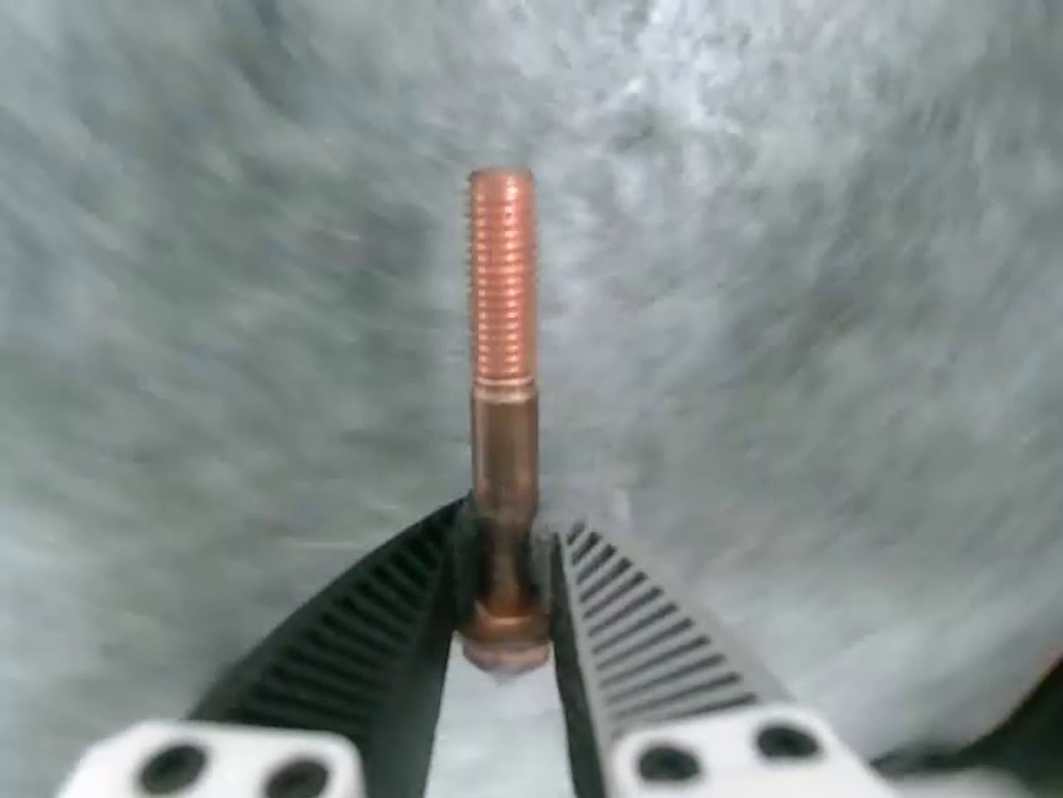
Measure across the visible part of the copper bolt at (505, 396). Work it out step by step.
Actual size ~ 7.5 cm
Edges: (505, 170), (505, 669)
Size in pixels = 669 - 170 = 499 px
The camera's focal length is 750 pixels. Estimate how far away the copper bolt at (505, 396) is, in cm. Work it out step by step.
Depth = focal length * actual size / size in pixels = 750 * 7.5 / 499 = 11.3 cm
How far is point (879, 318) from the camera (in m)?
0.13
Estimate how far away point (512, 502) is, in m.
0.11
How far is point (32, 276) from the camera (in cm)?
13.7
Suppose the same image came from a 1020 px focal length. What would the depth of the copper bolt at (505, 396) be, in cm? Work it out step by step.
Depth = focal length * actual size / size in pixels = 1020 * 7.5 / 499 = 15.3 cm
